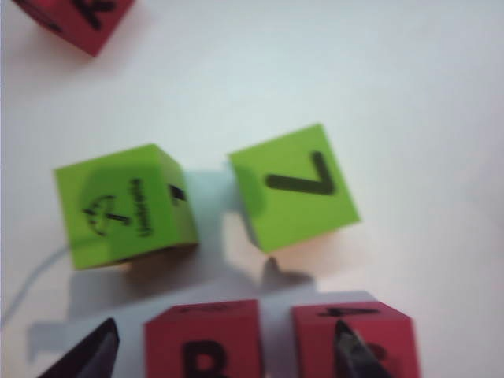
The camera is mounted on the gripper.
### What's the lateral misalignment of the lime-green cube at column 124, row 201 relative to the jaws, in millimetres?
Approximately 56 millimeters left.

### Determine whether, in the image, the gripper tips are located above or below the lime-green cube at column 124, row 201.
In the image, the gripper tips are below the lime-green cube at column 124, row 201.

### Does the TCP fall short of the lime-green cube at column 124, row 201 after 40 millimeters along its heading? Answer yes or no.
yes

